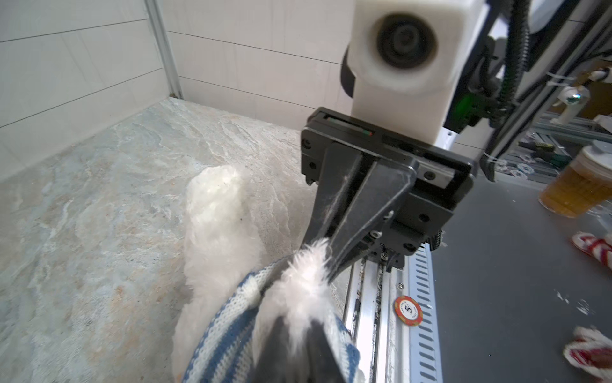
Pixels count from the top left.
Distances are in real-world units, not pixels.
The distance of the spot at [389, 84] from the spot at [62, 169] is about 67.5cm.
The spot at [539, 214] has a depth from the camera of 48.4cm.
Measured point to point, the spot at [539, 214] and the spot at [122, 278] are 83.8cm apart.
